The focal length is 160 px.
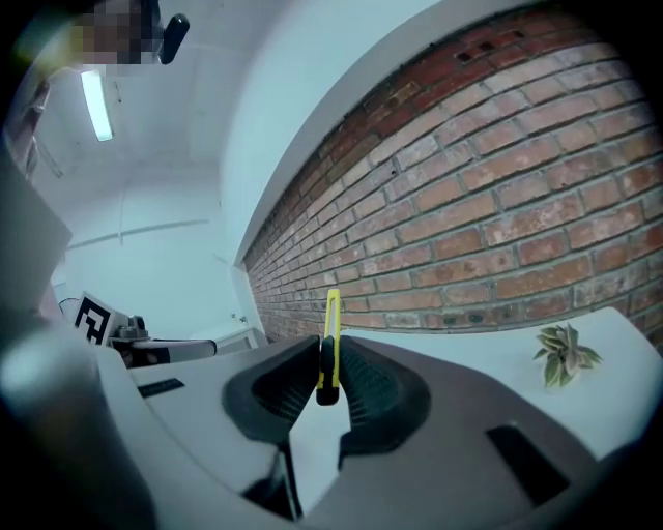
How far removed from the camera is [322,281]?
0.670 metres

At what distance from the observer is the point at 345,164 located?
463 millimetres

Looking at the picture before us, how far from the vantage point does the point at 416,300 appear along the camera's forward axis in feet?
1.246

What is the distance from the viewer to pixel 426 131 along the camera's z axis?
0.889 feet

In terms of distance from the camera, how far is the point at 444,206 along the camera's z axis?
0.957ft

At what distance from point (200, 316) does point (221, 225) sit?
1.199 meters

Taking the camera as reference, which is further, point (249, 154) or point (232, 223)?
point (232, 223)

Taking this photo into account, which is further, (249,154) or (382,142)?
(249,154)

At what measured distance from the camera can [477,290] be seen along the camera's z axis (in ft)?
0.878

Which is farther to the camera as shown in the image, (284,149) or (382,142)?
(284,149)

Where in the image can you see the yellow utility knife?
(333, 315)

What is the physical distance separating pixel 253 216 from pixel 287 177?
369 mm

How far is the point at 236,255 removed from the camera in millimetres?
1422

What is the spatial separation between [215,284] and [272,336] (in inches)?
37.96

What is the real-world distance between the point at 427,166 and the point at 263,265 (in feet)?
4.162

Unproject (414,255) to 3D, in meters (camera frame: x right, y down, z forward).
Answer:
(0.205, -0.019, 0.366)

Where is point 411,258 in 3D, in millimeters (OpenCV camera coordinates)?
(200, -12, 374)

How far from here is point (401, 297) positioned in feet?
1.357
